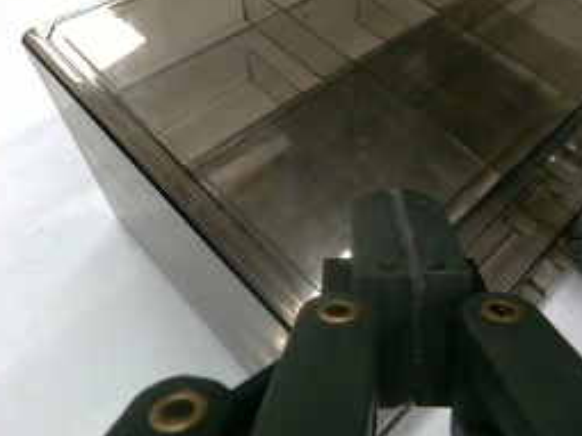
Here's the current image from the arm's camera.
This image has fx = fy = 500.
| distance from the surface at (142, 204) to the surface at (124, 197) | 0.028 m |
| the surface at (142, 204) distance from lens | 0.156 m |
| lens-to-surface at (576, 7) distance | 0.212 m |
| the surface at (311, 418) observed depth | 0.054 m |
